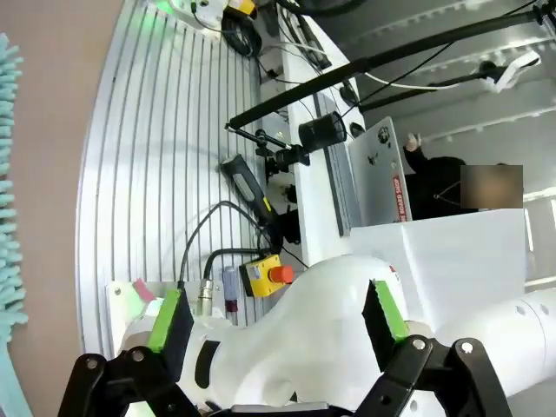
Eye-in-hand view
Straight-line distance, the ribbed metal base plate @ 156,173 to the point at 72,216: 270 mm.
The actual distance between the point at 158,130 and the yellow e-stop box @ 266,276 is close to 360 mm.
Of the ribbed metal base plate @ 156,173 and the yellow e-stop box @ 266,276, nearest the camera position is the ribbed metal base plate.
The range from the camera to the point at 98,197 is 429 mm.
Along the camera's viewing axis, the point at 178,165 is 579 mm out.
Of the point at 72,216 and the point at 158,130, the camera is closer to the point at 72,216.
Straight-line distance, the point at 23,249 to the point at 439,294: 727 mm.
